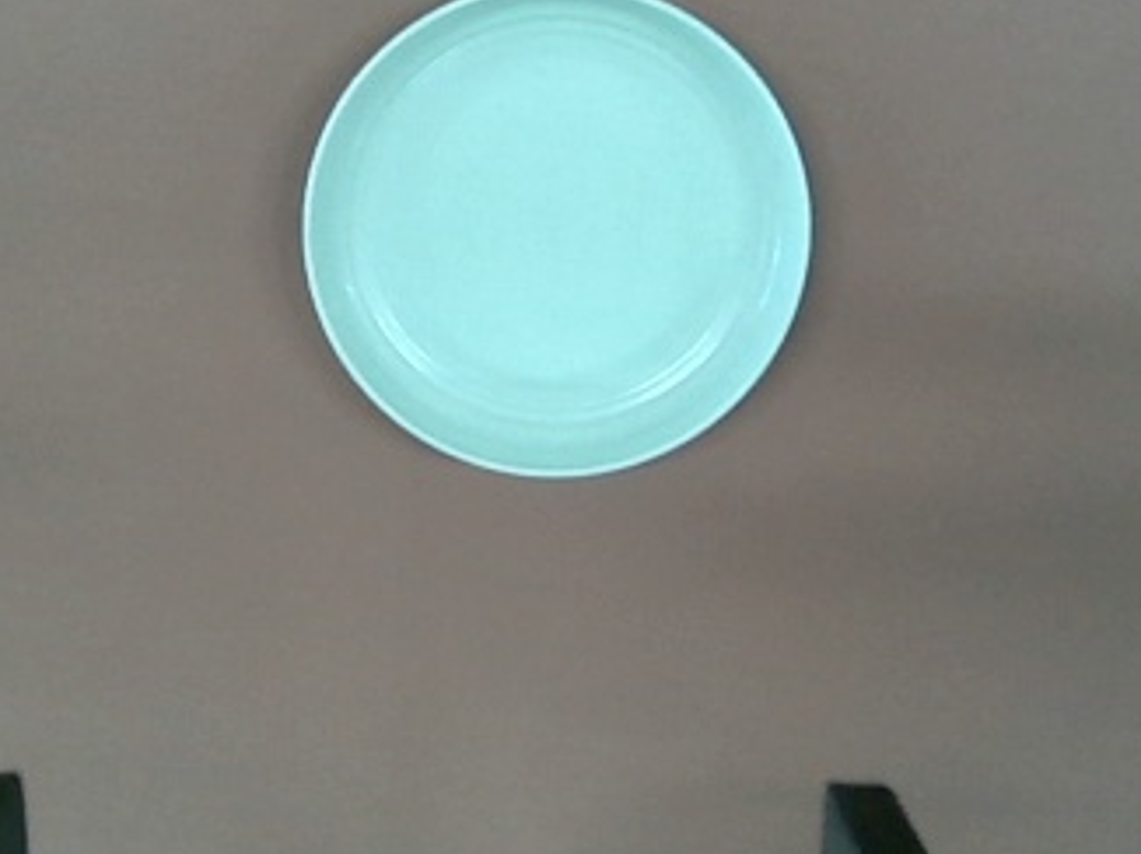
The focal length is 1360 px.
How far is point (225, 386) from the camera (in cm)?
57.6
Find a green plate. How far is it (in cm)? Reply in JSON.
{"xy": [554, 229], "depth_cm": 55.1}
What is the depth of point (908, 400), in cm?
57.0
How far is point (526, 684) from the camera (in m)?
0.609
